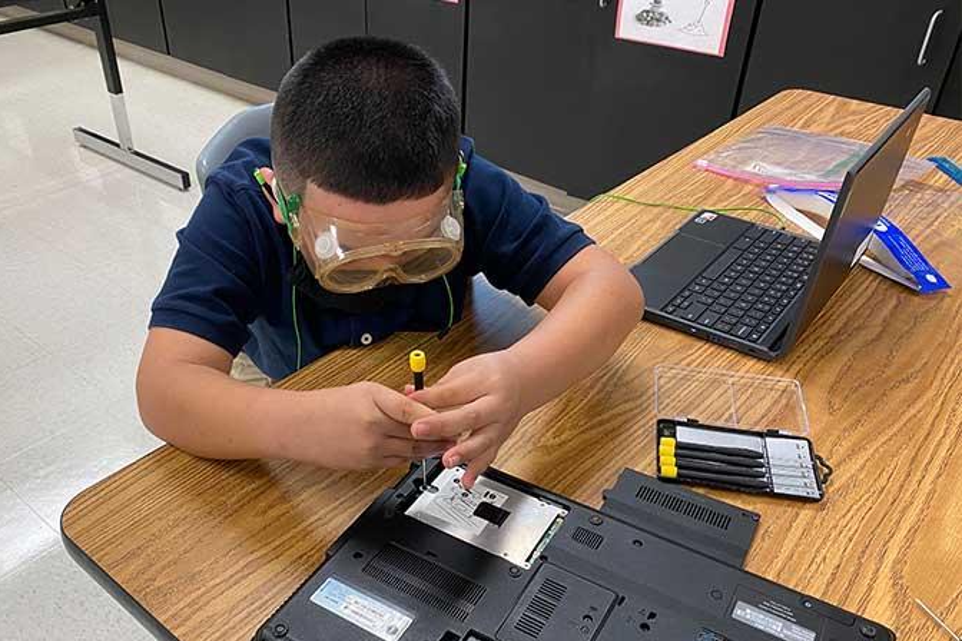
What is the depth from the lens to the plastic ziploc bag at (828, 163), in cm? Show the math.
Edges: (711, 152), (927, 172)
Actual span across the view ≈ 35.3 cm
Span in the image = sqrt((927 - 711)^2 + (172 - 152)^2) = 217 px
Focal length ≈ 810 px
Distance from the camera = focal length * actual span / span in the image = 810 * 35.3 / 217 = 131.8 cm
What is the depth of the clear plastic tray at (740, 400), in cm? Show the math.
Edges: (653, 389), (806, 408)
Actual span across the view ≈ 16.0 cm
Span in the image = sqrt((806 - 653)^2 + (408 - 389)^2) = 154 px
Distance from the camera = focal length * actual span / span in the image = 810 * 16.0 / 154 = 84.2 cm
